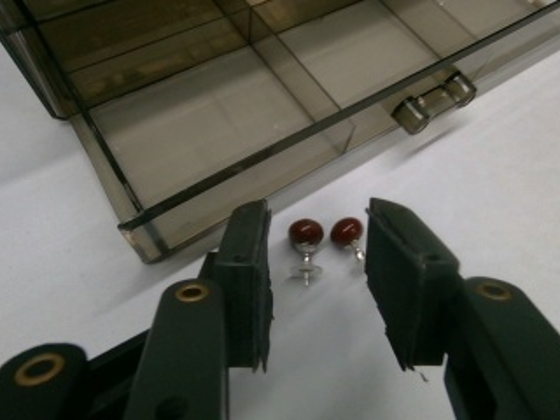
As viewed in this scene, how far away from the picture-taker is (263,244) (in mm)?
78

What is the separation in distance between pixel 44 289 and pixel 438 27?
18.4cm

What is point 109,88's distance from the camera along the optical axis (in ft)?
0.47

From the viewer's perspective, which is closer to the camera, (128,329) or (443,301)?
(443,301)

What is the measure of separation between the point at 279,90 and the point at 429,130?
0.208 ft

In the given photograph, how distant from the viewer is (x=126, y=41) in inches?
5.44

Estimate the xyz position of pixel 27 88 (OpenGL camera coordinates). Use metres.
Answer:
(-0.100, 0.048, -0.149)

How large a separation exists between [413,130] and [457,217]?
0.116ft

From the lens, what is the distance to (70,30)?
0.398 ft

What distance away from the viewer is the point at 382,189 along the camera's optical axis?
14.0 cm

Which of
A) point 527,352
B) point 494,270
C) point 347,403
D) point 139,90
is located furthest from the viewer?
point 139,90

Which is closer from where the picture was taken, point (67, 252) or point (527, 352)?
point (527, 352)

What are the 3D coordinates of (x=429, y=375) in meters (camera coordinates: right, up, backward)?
(0.044, -0.049, -0.112)

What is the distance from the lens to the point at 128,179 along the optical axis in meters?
0.13

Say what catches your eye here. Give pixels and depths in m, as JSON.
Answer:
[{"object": "drawer", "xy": [258, 123], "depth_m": 0.146}]

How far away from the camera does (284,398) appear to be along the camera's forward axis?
107 mm

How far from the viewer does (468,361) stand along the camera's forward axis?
6.1 centimetres

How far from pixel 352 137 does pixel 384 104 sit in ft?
0.05
